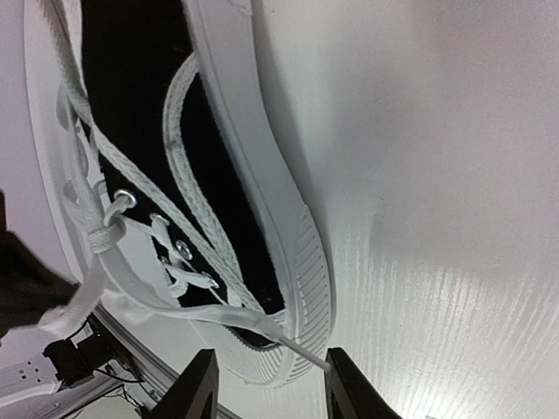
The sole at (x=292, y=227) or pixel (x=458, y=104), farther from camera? The sole at (x=292, y=227).
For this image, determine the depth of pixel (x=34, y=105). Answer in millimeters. 415 mm.
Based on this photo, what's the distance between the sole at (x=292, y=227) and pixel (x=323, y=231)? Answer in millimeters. 23 mm.
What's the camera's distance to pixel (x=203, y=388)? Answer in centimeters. 7.7 cm.
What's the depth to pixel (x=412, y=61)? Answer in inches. 3.4 in.
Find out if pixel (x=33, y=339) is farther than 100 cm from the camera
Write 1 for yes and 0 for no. 0
